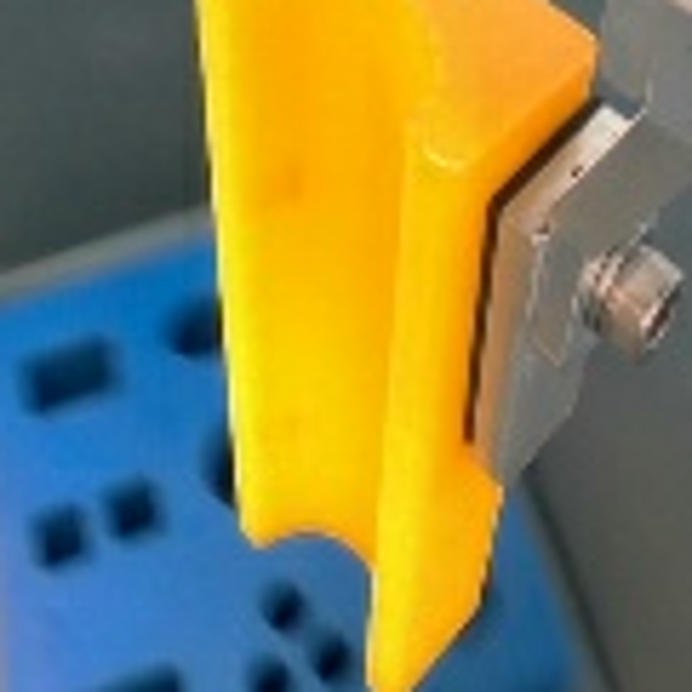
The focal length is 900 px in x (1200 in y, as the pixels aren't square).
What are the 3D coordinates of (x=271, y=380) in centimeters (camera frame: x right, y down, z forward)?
(-1.3, 0.5, 15.7)

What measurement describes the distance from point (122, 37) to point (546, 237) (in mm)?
436

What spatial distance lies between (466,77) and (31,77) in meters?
0.43

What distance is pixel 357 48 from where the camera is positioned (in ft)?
0.40

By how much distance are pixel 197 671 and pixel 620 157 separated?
0.30m

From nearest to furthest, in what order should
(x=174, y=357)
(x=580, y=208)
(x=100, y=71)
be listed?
(x=580, y=208) → (x=174, y=357) → (x=100, y=71)

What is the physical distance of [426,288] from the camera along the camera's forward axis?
4.38 inches

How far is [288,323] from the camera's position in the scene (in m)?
0.15

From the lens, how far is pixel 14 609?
375 millimetres

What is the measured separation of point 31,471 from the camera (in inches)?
16.07

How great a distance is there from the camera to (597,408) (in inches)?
17.16

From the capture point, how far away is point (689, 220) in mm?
419

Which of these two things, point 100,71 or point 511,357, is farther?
point 100,71

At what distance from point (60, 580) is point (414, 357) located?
0.30 meters

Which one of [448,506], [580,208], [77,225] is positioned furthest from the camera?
[77,225]

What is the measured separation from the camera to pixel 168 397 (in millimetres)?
427

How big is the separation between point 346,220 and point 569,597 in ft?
1.08

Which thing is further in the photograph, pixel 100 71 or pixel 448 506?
pixel 100 71

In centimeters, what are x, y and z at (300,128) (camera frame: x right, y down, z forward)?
(-0.7, -2.3, 13.1)

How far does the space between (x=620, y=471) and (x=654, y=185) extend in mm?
337

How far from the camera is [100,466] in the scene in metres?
0.41

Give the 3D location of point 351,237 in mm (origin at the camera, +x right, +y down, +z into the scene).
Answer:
(1, -12, 139)

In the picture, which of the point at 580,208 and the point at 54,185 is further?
the point at 54,185
